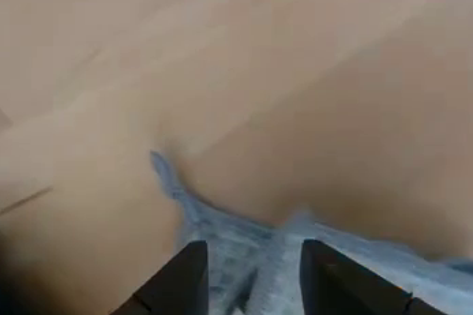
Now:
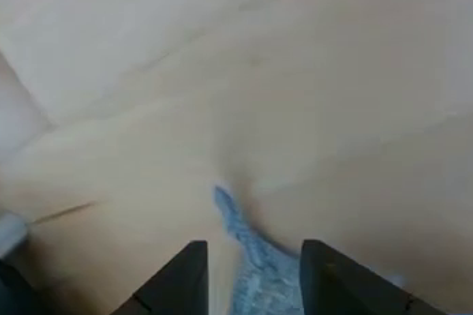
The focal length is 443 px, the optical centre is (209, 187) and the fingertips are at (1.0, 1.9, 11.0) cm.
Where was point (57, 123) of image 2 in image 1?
[13, 120]
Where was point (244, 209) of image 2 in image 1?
[178, 172]
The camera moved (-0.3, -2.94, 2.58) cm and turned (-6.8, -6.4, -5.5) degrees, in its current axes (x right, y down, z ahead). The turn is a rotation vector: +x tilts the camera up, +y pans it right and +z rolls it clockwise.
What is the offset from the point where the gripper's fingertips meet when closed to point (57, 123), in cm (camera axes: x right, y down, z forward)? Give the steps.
Same point in image 1: (13, 120)
Lens distortion: small
With the camera's turn undone = (13, 120) rotated by (6.8, 6.4, 5.5) degrees = (75, 53)
Shift in y = 53 - 123 = -70 px
Pixels from centre = 53 - 187 = -134 px
Depth = (focal length * move down - pixels from centre * move ahead) / shift = (443 * (-2.94) - (-134) * 2.58) / (-70) = (-1302.42 - (-345.72)) / (-70) = -956.7 / (-70) = 13.7 cm
Right of the camera = (x - centre x) * depth / focal length = (57 - 209) * 13.7 / 443 = -4.7 cm
Down from the camera = (y - centre y) * depth / focal length = (123 - 187) * 13.7 / 443 = -2.0 cm
Offset = (right, down, depth) - fingertips = (-4.7, -2.0, 13.7) - (1.0, 1.9, 11.0) = (-5.7, -3.9, 2.7) cm
Between the fingers? no
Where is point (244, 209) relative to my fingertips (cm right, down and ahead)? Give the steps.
Same point in image 1: (178, 172)
Lens distortion: small
With the camera's turn undone = (178, 172) rotated by (6.8, 6.4, 5.5) degrees = (232, 118)
Shift in y = 118 - 209 = -91 px
Pixels from centre = 118 - 187 = -69 px
Depth = (focal length * move down - pixels from centre * move ahead) / shift = (443 * (-2.94) - (-69) * 2.58) / (-91) = (-1302.42 - (-178.02)) / (-91) = -1124.4 / (-91) = 12.4 cm
Right of the camera = (x - centre x) * depth / focal length = (244 - 209) * 12.4 / 443 = 1.0 cm
Down from the camera = (y - centre y) * depth / focal length = (209 - 187) * 12.4 / 443 = 0.6 cm
Offset = (right, down, depth) - fingertips = (1.0, 0.6, 12.4) - (1.0, 1.9, 11.0) = (0.0, -1.3, 1.4) cm
Between the fingers? no
